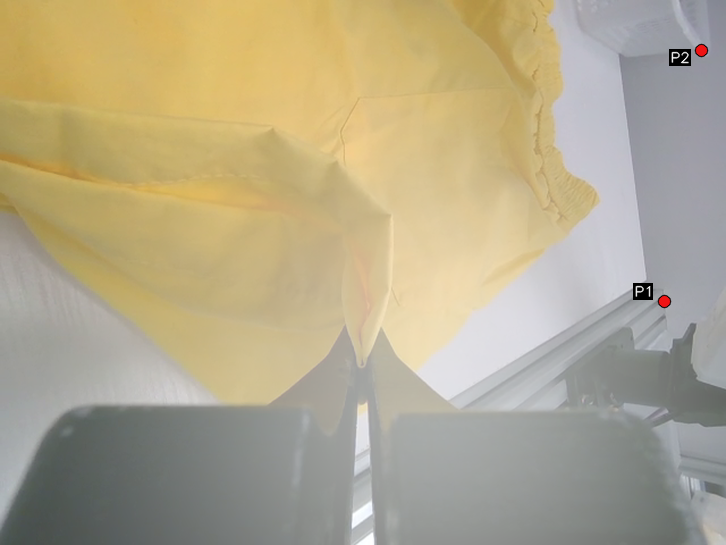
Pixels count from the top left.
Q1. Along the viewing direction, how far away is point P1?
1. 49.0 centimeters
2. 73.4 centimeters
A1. 2

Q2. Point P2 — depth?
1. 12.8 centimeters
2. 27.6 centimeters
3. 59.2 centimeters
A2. 3

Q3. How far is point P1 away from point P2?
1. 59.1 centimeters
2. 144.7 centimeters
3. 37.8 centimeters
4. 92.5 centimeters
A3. 3

